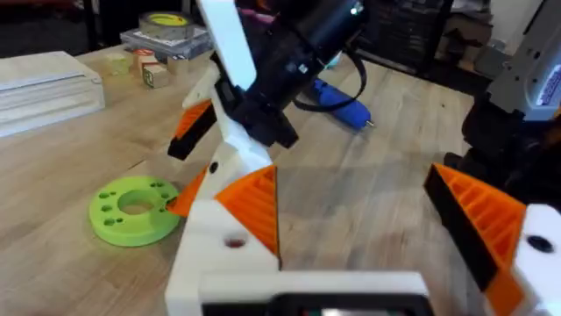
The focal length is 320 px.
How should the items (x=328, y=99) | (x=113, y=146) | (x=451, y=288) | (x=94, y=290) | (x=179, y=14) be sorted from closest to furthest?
1. (x=94, y=290)
2. (x=451, y=288)
3. (x=113, y=146)
4. (x=328, y=99)
5. (x=179, y=14)

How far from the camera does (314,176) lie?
1.491 ft

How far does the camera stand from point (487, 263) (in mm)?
142

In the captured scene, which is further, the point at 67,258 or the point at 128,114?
the point at 128,114

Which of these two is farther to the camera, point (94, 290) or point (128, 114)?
point (128, 114)

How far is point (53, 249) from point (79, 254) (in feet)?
0.079

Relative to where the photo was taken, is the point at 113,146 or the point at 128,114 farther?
the point at 128,114

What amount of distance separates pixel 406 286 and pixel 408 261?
29.4cm

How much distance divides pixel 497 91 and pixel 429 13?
5.545 feet

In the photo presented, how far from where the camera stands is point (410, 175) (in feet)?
1.655

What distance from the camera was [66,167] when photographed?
1.246 ft

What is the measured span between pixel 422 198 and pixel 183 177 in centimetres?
33.5

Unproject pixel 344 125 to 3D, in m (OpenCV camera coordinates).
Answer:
(0.124, -0.065, 0.591)

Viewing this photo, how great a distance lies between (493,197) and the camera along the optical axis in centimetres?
15.3

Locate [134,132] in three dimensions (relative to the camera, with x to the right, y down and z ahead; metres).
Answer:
(-0.206, -0.042, 0.459)

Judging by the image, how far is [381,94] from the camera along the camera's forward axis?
752mm

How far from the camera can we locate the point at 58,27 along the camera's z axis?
2890 mm

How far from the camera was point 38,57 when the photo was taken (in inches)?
18.58

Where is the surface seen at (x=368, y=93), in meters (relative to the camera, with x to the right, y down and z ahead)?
(0.209, -0.156, 0.737)

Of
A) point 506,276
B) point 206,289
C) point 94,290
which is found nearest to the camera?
point 206,289

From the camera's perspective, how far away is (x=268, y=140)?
247 mm

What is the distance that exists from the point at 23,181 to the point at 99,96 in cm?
17.0

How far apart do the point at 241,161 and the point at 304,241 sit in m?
0.169
